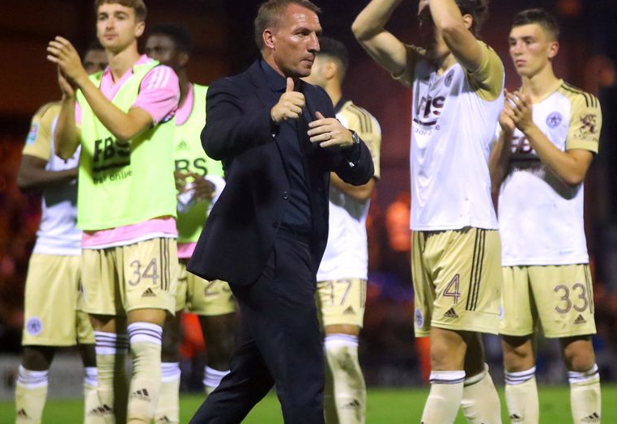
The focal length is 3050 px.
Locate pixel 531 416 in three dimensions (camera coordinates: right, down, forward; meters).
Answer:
(1.21, 1.11, 16.51)

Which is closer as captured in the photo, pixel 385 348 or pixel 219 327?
pixel 219 327

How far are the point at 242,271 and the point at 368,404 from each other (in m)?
27.0

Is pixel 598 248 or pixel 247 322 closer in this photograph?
pixel 247 322

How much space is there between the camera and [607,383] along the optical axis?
2339 inches

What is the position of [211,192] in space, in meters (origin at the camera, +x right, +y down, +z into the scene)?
(-0.59, -0.12, 18.68)

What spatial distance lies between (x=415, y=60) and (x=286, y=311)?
10.3 feet

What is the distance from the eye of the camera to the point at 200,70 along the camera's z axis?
58472 millimetres

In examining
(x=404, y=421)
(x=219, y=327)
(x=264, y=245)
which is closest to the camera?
(x=264, y=245)

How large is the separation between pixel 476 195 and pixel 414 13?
30432mm

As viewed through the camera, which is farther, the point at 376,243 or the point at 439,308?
the point at 376,243

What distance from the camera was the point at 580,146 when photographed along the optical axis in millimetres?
16619

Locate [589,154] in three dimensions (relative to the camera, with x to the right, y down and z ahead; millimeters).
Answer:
(1533, -315, 16651)

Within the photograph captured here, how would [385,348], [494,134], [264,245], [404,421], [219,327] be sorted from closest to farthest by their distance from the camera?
[264,245]
[494,134]
[219,327]
[404,421]
[385,348]

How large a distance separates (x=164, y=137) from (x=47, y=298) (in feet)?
8.36

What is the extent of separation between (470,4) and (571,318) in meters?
2.13

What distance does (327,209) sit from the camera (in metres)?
13.2

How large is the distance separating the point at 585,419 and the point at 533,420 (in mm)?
281

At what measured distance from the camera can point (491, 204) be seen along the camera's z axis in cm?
1507

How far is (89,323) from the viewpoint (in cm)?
1868

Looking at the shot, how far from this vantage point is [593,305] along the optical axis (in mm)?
16456

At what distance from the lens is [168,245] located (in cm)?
1602

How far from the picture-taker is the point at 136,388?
15.7 metres
